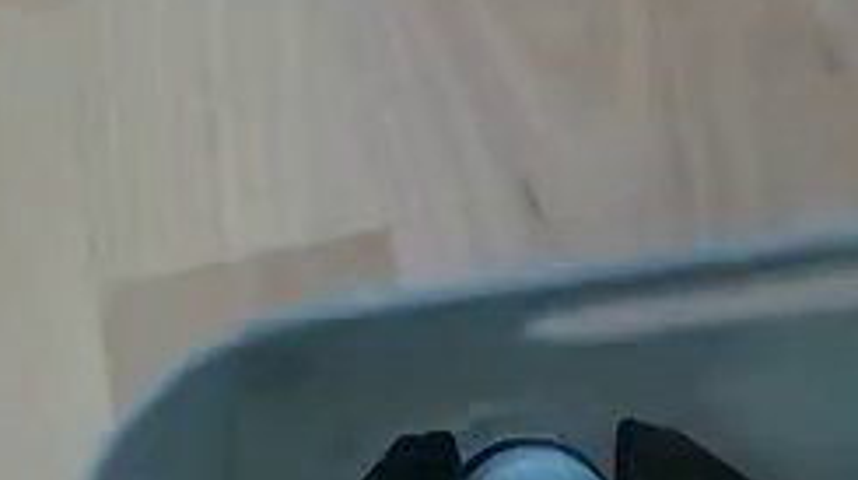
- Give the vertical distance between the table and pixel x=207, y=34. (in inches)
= 0.0
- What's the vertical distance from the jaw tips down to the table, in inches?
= 2.2
